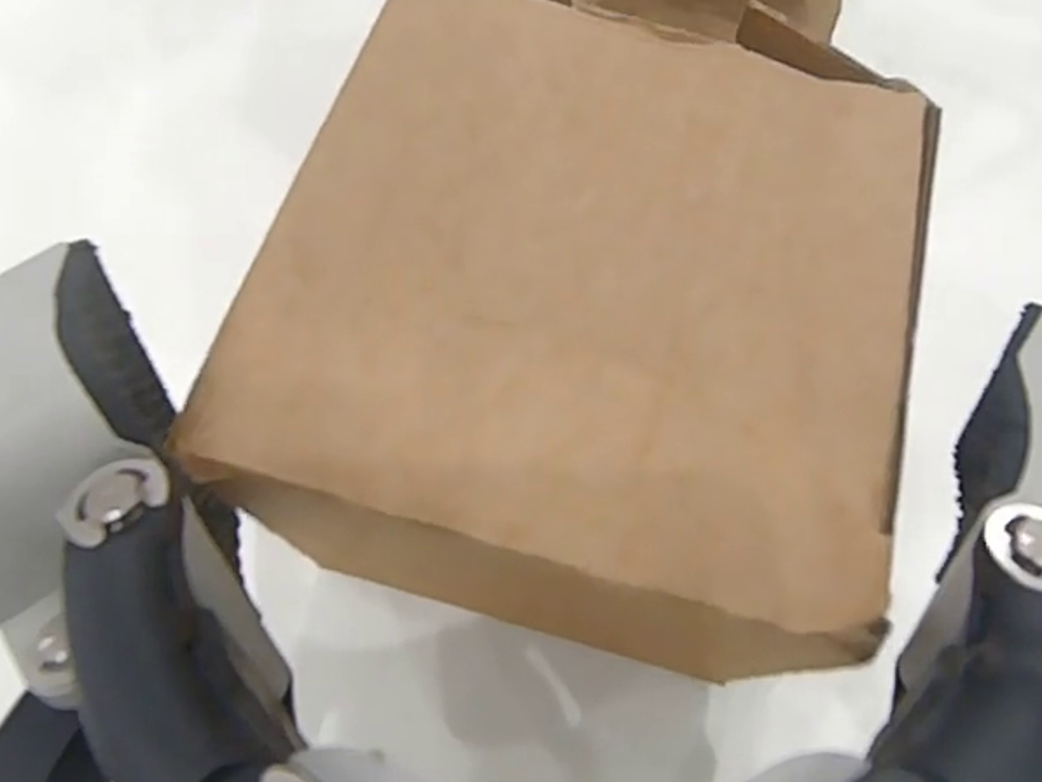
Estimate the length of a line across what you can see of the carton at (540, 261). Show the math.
Real size ≈ 8.2 cm
Opposite edges: (291, 187), (909, 372)
Apparent size = √((909 − 291)² + (372 − 187)²) = 645 px
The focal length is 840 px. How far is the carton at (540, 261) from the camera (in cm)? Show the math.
Distance from the camera = focal length × real size / apparent size = 840 × 8.2 / 645 = 10.7 cm
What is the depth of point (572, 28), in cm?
12.0
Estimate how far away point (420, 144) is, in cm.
11.1
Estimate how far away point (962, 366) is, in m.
0.190
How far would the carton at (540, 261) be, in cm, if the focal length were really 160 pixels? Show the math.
Distance from the camera = focal length × real size / apparent size = 160 × 8.2 / 645 = 2.0 cm
